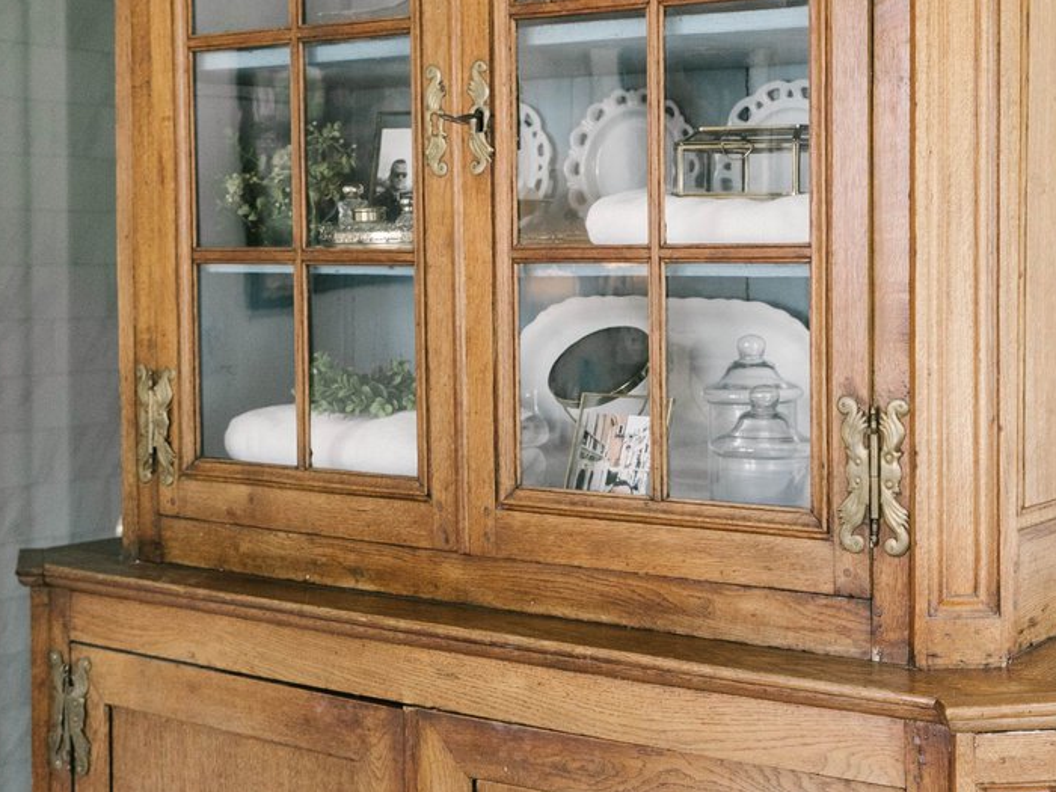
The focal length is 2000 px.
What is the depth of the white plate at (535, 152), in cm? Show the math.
Opposite edges: (533, 106), (531, 202)
Physical size ~ 9.5 cm
Apparent size = sqrt((533 - 531)**2 + (202 - 106)**2) = 96 px
Depth = focal length * physical size / apparent size = 2000 * 9.5 / 96 = 197.9 cm
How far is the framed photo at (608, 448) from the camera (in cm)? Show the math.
Opposite edges: (617, 401), (617, 494)
Physical size ~ 9.0 cm
Apparent size = 494 - 401 = 93 px
Depth = focal length * physical size / apparent size = 2000 * 9.0 / 93 = 193.5 cm
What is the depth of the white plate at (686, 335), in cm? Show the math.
Opposite edges: (519, 358), (809, 362)
Physical size ~ 27.0 cm
Apparent size = sqrt((809 - 519)**2 + (362 - 358)**2) = 290 px
Depth = focal length * physical size / apparent size = 2000 * 27.0 / 290 = 186.2 cm
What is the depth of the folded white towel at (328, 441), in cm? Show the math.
Opposite edges: (224, 436), (417, 443)
Physical size ~ 20.8 cm
Apparent size = sqrt((417 - 224)**2 + (443 - 436)**2) = 193 px
Depth = focal length * physical size / apparent size = 2000 * 20.8 / 193 = 215.5 cm
